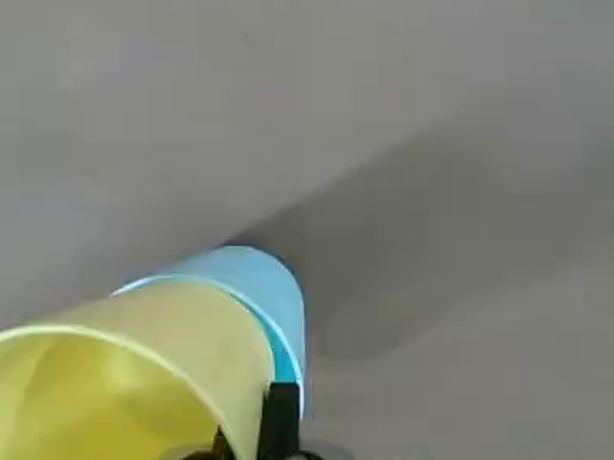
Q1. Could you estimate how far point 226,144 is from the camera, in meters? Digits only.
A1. 0.264

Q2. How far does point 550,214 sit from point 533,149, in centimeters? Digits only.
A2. 2.8

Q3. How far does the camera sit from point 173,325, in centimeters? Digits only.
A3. 14.0

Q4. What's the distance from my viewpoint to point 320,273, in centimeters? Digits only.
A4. 27.3

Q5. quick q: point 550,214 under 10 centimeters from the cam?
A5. No

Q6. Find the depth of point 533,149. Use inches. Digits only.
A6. 9.8

